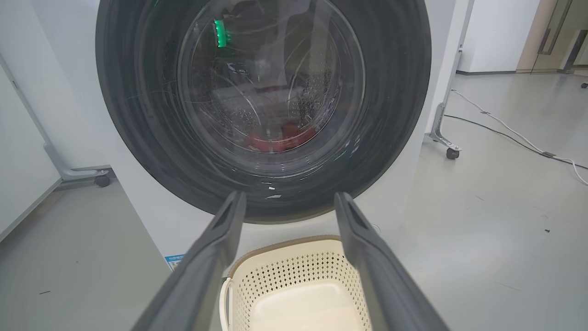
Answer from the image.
Report the depth value at the spot at (487, 151). Tell me briefly.
Answer:
That's 1068 mm.
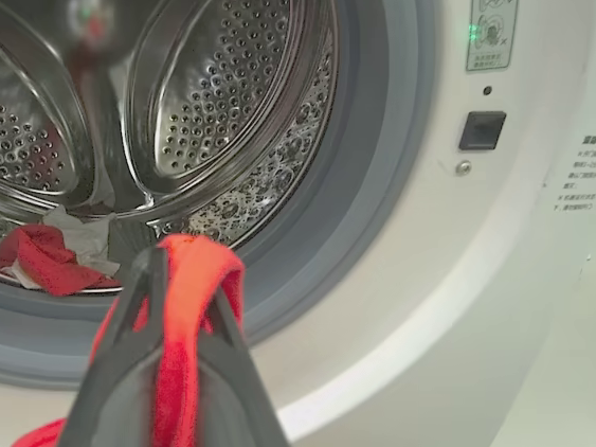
Report the depth value at the spot at (354, 31). Tell me briefly.
Answer:
That's 252 mm.
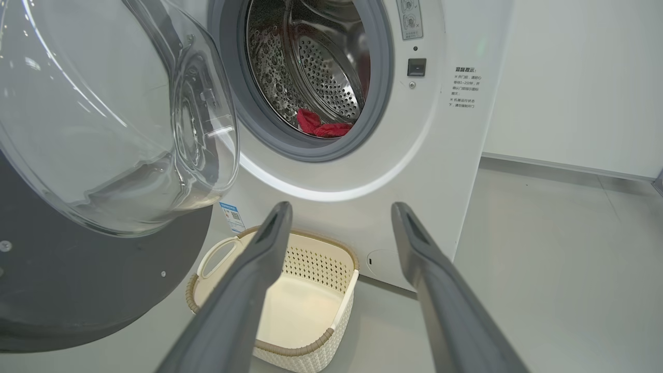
Report the depth value at the spot at (465, 70). Tell me briefly.
Answer:
That's 270 mm.
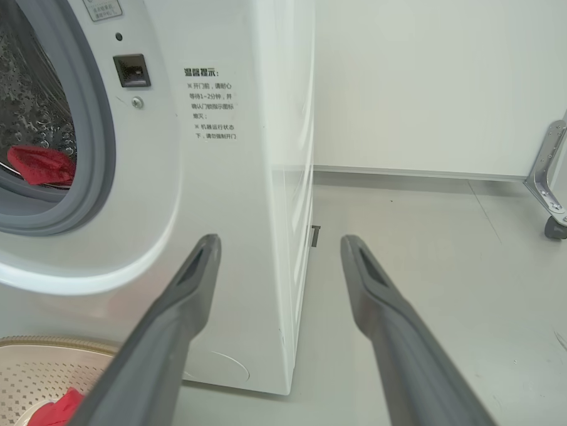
Report the depth value at the Chinese notice at (211, 106). Tell me briefly.
Answer:
That's 186 mm.
